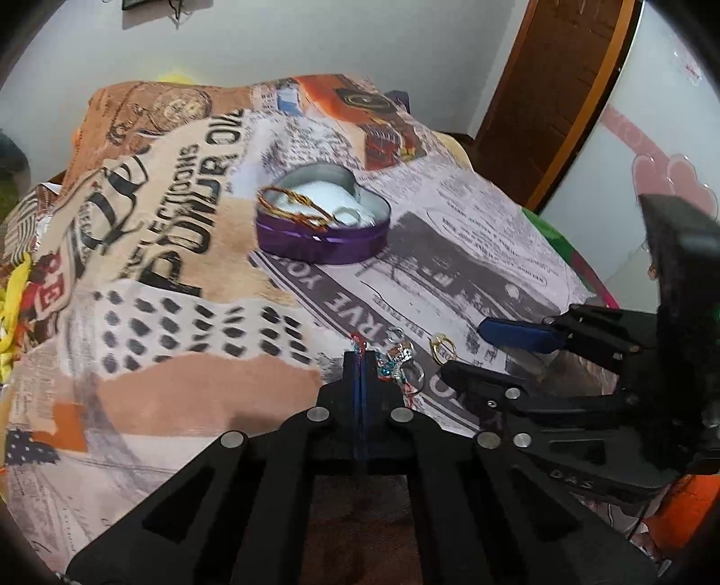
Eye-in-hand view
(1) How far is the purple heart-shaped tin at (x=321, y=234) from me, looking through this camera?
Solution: ~7.1 inches
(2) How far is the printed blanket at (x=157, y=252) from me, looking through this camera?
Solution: ~5.3 inches
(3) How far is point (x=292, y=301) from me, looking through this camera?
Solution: ~6.9 inches
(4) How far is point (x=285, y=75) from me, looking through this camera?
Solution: ~39.9 inches
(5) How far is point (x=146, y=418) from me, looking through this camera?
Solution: ~3.1 inches
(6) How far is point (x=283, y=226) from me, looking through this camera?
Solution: ~7.0 inches
